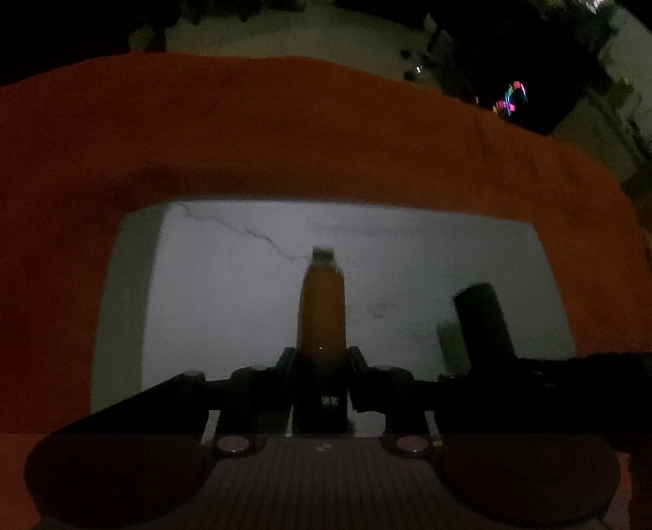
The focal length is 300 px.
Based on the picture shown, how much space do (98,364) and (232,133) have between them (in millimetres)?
230

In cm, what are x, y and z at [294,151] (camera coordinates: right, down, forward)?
(-2.6, -12.6, 26.4)

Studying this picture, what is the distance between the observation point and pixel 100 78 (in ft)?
0.85

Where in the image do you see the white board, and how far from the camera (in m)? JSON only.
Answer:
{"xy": [228, 294], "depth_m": 0.189}

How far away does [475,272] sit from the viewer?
0.772ft

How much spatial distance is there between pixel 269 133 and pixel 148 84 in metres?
0.19

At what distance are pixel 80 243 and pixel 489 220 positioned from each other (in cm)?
36.6

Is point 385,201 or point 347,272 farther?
point 385,201

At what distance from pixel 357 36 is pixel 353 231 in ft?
6.81

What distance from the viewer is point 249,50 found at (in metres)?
1.19

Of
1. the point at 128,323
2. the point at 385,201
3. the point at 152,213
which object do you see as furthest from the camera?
the point at 385,201

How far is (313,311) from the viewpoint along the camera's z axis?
0.16 metres

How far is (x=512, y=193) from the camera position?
0.33 m

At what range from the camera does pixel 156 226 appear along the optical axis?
199 mm

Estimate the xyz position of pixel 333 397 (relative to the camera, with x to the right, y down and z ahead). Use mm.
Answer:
(5, 50, 132)

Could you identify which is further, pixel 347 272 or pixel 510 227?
pixel 510 227

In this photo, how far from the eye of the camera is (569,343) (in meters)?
0.23

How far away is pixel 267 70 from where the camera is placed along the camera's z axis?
31.2 cm
